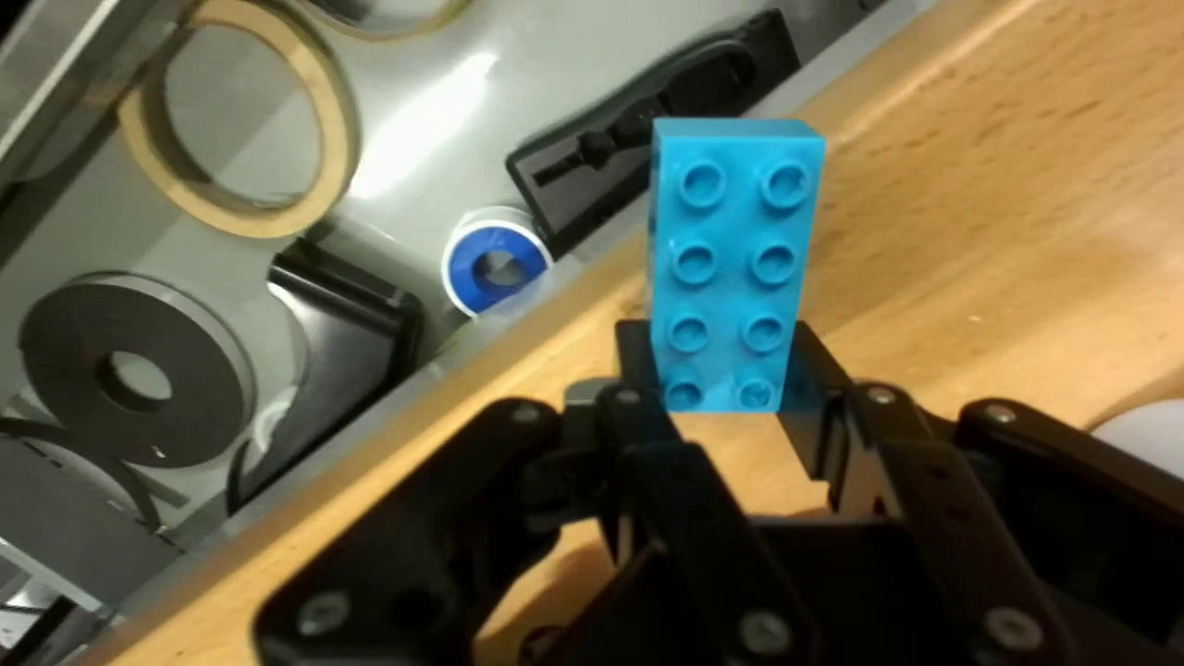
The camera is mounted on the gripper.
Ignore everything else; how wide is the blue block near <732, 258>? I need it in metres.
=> 0.033 m
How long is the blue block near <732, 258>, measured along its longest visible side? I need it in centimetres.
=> 6.6 cm
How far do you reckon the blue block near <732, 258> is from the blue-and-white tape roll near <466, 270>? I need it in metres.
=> 0.191 m
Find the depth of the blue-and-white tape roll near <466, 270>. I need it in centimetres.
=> 31.3 cm
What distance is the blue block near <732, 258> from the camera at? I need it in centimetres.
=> 14.5 cm
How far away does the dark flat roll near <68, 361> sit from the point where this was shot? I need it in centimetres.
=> 38.1 cm
